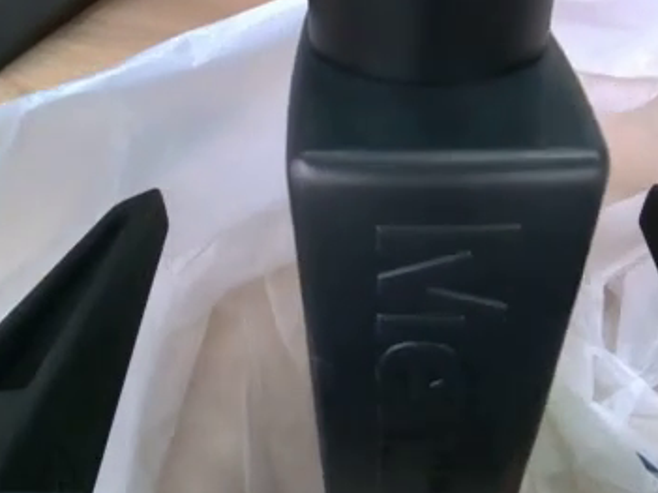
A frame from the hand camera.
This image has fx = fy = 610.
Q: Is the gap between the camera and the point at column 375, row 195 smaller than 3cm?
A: No
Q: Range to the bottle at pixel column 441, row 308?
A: About 8cm
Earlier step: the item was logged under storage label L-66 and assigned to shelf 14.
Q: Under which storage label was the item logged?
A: The item was logged under storage label L-66.
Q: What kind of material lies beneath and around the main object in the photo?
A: Thin, whitish plastic
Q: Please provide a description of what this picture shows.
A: A dark, rectangular bottle with raised lettering is seen up close against crumpled, translucent whitish plastic, with black gripper fingers at the sides.
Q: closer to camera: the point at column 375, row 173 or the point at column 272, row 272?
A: The point at column 375, row 173
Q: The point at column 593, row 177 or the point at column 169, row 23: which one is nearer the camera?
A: The point at column 593, row 177
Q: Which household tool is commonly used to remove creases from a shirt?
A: A clothes iron
